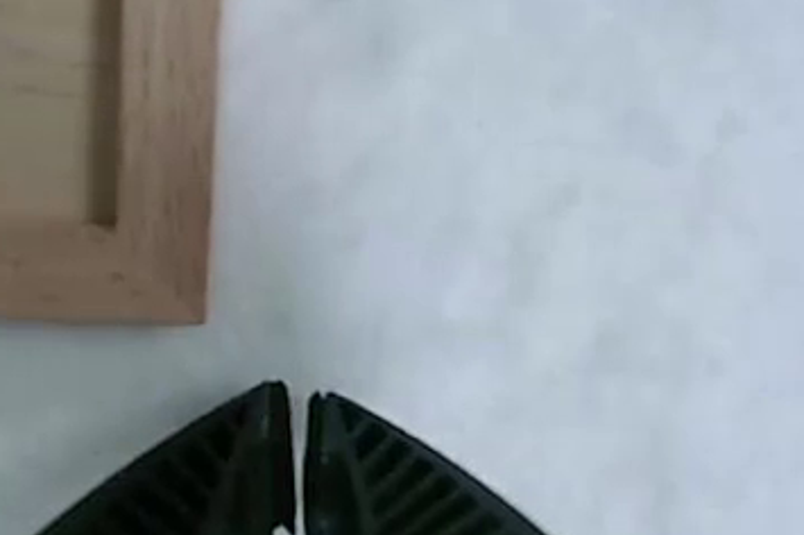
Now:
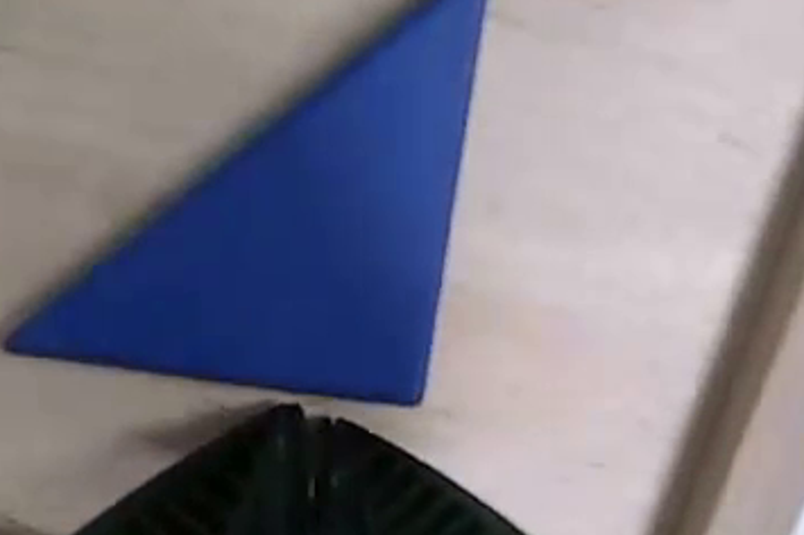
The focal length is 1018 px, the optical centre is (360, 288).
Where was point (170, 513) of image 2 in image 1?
on the gripper
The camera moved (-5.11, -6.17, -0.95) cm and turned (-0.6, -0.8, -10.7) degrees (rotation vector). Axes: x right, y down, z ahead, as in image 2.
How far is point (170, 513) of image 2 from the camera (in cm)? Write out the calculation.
Match in image 1: it moves with the camera, so can't triangulate
Estimated depth ≈ 10.3 cm
